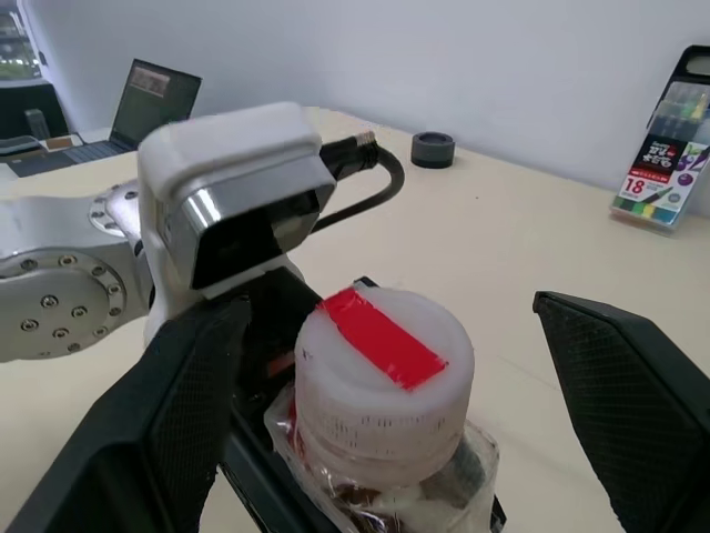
Give the depth of the spot at pixel (504,148) relative to the camera. [centimeters] -> 69.0 cm
Give the depth of the cap at (382,376) relative to the camera. [centimeters] -> 9.7 cm
Give the depth of the spot at pixel (313,365) relative to the camera. [centimeters] -> 10.2 cm
Give the depth of the spot at pixel (575,401) relative to the camera. [centimeters] -> 8.6 cm
Give the depth of the spot at pixel (649,129) relative to the camera. [centimeters] -> 50.4 cm
Give the depth of the spot at pixel (681,478) relative to the camera. [centimeters] -> 6.0 cm
